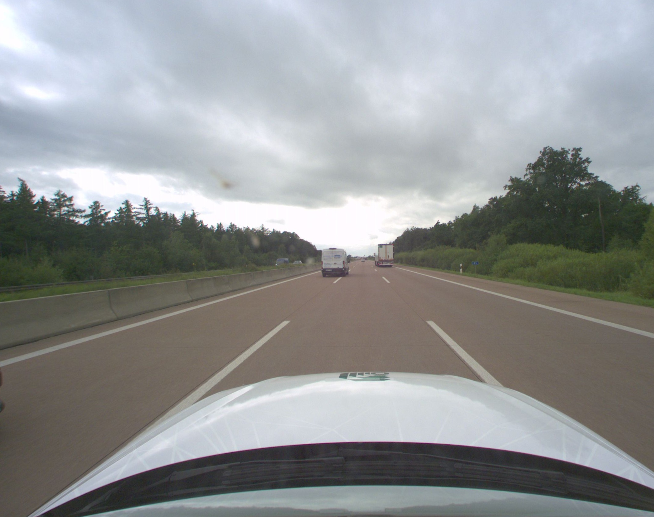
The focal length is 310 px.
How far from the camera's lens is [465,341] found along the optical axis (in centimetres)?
524

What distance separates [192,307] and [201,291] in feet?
8.93

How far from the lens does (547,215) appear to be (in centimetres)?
4861

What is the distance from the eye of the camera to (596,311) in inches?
295

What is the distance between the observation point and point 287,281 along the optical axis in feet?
71.7

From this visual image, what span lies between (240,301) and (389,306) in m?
5.59

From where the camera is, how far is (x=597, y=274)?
54.6 ft

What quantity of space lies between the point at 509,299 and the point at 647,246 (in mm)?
15157

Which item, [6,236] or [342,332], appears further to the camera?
[6,236]

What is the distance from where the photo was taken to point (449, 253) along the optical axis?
4683 cm

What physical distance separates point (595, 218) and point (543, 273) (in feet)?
191

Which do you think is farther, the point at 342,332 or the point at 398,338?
the point at 342,332

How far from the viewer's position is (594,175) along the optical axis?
2325 inches

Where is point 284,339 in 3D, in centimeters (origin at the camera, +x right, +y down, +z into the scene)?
(-78, 151, 591)

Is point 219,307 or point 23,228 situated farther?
point 23,228

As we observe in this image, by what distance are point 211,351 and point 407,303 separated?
21.4ft

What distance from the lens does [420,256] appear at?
2433 inches

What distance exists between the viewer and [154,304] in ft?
33.4

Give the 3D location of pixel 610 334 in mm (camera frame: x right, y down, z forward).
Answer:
(5397, 1430, 5277)

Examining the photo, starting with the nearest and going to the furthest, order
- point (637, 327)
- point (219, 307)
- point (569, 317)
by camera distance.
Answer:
point (637, 327) < point (569, 317) < point (219, 307)

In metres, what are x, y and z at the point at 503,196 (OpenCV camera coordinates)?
(36.94, -12.94, 60.14)

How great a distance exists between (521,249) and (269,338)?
3203 centimetres

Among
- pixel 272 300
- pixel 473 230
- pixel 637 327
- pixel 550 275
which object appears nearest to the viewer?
pixel 637 327
